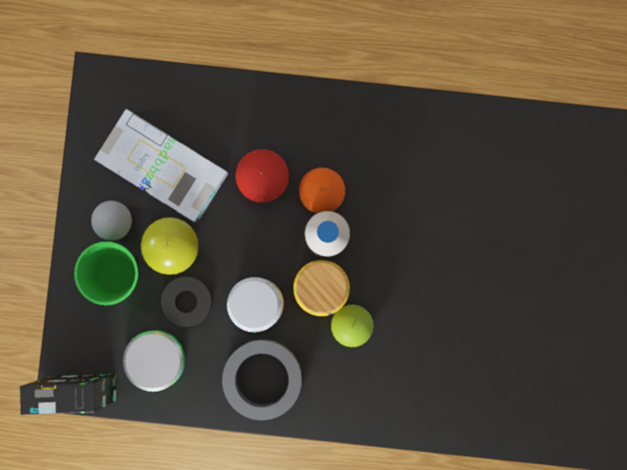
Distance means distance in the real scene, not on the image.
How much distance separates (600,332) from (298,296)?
1.478ft

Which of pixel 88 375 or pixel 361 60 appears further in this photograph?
pixel 361 60

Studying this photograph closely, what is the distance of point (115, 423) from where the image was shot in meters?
2.578

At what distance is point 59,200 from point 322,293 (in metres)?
0.416

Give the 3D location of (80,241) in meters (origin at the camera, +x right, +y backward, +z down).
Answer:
(-0.338, -1.847, 0.010)

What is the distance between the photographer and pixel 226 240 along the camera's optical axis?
1.847 metres

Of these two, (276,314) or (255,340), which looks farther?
(255,340)

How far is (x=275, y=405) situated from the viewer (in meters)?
1.789

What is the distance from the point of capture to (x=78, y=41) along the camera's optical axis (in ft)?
8.570

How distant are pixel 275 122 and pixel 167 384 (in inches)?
16.07

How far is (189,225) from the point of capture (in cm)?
184.8

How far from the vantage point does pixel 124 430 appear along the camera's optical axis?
2577 mm

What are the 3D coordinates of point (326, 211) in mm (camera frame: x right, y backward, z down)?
(18, -1806, -34)

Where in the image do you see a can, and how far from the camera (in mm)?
(154, 360), 1805 mm

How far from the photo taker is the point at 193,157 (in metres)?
1.818

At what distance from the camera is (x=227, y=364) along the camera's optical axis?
70.53 inches

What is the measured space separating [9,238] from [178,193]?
0.891 m

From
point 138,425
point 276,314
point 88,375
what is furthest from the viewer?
point 138,425
